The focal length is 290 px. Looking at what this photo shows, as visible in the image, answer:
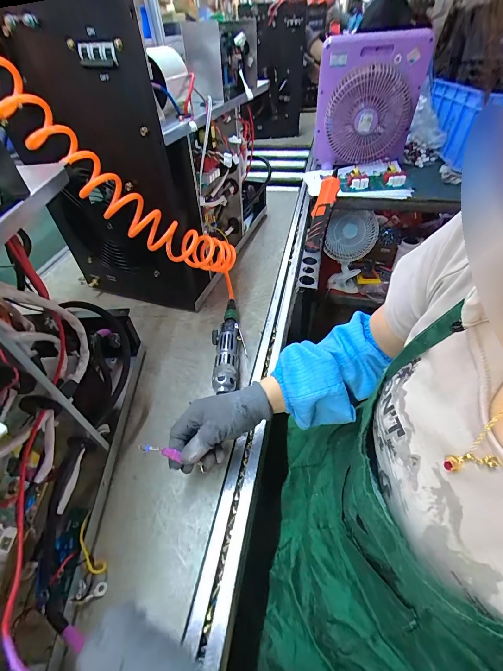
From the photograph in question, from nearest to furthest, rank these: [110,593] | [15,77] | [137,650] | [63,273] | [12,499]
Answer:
[137,650]
[12,499]
[110,593]
[15,77]
[63,273]

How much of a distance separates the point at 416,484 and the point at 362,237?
105.7 cm

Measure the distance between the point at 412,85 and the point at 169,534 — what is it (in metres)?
1.32

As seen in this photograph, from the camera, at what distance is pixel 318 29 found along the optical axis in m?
1.70

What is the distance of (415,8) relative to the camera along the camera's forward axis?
1.27m

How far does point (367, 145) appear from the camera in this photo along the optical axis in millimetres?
1020

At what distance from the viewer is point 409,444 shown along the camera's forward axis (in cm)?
23.2

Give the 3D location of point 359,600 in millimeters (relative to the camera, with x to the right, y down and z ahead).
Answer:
(133, 326, 363)

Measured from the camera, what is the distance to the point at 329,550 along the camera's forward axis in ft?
1.29

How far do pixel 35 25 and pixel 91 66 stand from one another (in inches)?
3.00

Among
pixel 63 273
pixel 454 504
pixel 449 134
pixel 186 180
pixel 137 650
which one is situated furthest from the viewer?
pixel 449 134

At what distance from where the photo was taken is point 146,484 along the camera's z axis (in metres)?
0.42

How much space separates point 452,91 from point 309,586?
1537mm

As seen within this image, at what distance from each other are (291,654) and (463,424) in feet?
1.22

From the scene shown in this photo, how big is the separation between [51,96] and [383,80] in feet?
3.12

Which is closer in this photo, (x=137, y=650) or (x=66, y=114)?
(x=137, y=650)

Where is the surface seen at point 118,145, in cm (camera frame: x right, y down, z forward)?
(-19.3, -27.7, 42.9)

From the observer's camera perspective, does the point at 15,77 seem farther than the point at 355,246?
No

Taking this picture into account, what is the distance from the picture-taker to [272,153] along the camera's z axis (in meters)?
1.36

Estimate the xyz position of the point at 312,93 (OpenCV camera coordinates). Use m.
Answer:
(0.370, -1.469, 1.790)

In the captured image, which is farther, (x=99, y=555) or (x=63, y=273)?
(x=63, y=273)

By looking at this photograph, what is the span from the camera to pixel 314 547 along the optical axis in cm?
40.0

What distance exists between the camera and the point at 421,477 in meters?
0.22
